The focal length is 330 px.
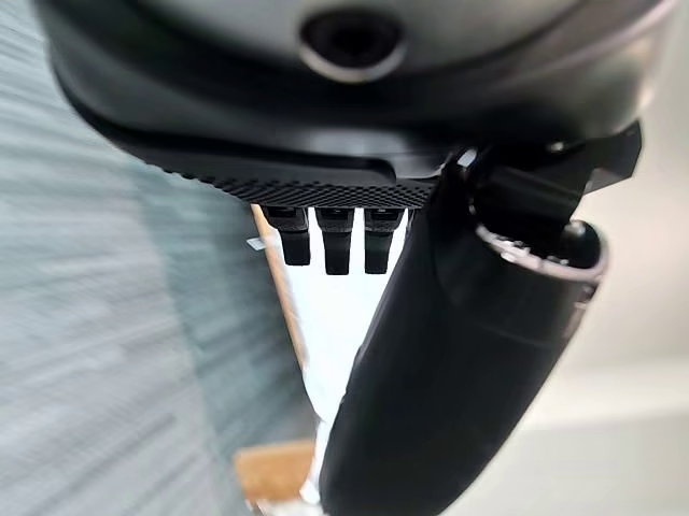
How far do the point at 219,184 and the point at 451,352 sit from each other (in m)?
0.066

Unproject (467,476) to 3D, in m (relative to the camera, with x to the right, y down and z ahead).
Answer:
(0.025, 0.047, 0.075)

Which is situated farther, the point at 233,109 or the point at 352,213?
the point at 352,213

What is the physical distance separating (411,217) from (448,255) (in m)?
0.098

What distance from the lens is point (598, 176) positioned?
0.073 m

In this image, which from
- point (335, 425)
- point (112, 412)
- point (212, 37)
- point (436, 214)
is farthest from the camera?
point (112, 412)

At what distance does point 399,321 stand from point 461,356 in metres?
0.014

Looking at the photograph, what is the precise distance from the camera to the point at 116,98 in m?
0.051

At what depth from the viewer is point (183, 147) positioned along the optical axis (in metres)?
0.061

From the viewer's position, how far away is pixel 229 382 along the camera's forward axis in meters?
0.797

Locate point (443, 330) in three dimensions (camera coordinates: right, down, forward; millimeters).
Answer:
(16, 12, 63)

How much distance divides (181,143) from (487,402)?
0.077 metres

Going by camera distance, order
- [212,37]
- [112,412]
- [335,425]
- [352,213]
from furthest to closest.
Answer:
[112,412]
[352,213]
[335,425]
[212,37]

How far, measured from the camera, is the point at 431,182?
7.1cm

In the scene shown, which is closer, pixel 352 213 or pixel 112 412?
pixel 352 213

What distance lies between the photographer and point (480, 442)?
0.070 m

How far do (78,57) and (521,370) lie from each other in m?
0.087

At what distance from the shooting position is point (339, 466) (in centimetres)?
8.5

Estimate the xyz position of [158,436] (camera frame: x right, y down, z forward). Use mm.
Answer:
(-383, 318, 620)

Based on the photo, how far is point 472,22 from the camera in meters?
0.041

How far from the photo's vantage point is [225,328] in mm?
817

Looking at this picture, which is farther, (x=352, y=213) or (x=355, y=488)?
(x=352, y=213)

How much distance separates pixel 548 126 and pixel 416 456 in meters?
0.073
